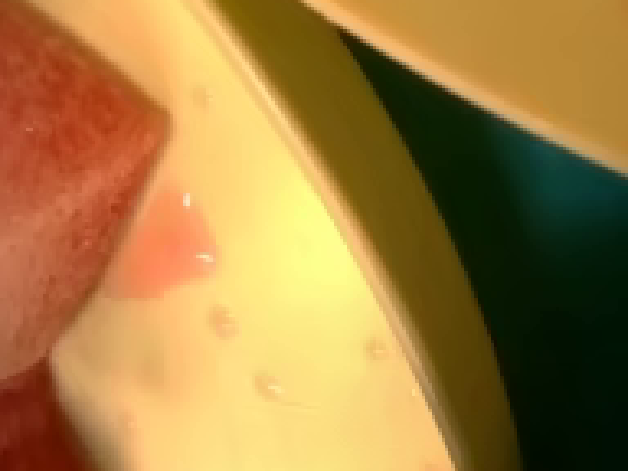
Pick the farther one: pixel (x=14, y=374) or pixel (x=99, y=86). Pixel (x=14, y=374)
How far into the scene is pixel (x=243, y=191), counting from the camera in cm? 10.1 centimetres
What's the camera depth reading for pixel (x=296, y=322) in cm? 10.6 centimetres
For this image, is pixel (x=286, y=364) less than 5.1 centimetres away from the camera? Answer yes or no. No
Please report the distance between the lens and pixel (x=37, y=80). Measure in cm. 9.9 centimetres
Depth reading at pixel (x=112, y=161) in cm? 9.9 centimetres
